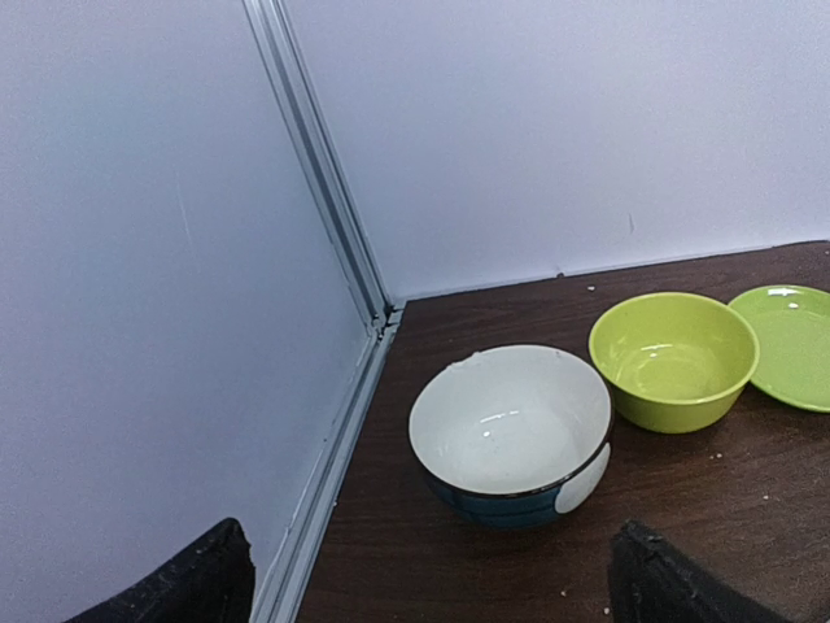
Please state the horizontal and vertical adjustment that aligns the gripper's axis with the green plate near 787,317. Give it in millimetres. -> 303 mm right / 24 mm down
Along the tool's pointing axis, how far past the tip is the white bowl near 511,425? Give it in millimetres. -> 156 mm
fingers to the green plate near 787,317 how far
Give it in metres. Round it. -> 0.36 m
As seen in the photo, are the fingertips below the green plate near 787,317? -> Yes
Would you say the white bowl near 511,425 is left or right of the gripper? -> Right
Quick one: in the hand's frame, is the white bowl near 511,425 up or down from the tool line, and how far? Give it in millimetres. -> 82 mm down
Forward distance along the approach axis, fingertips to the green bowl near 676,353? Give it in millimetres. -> 190 mm
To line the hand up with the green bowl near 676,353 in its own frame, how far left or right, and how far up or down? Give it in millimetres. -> 181 mm right / 50 mm down
